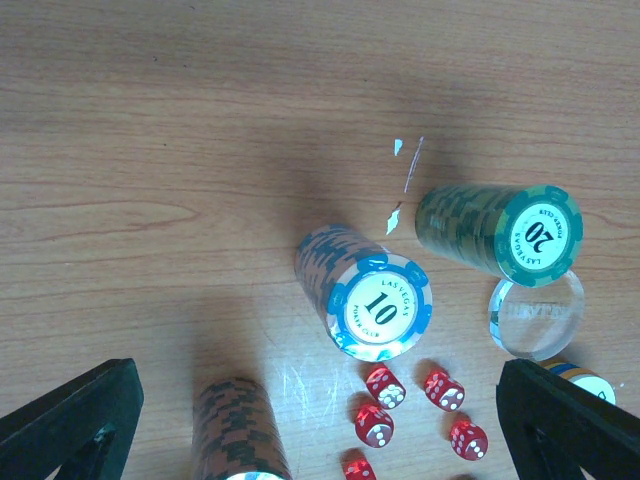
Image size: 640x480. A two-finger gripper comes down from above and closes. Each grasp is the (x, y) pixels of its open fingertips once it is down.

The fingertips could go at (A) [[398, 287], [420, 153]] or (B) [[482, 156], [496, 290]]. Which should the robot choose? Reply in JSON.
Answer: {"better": "B", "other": "misses"}

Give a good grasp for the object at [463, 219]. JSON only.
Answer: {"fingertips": [[472, 291], [507, 157]]}

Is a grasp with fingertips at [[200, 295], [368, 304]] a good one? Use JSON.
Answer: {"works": false, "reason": "finger_hits_object"}

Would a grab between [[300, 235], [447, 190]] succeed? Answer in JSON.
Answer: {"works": false, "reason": "slips"}

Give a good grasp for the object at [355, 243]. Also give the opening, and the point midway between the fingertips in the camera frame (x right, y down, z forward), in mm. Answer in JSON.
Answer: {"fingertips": [[303, 339], [400, 228]], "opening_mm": 62, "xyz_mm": [15, 18, 165]}

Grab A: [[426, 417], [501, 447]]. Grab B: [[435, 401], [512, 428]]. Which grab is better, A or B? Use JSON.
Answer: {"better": "A", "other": "slips"}

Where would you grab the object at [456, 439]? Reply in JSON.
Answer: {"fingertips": [[438, 460], [489, 410]]}

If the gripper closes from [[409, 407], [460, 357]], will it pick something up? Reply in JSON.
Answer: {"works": true}

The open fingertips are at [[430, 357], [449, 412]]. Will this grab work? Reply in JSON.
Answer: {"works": true}

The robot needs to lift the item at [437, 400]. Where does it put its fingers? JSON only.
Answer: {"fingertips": [[416, 411], [462, 362]]}

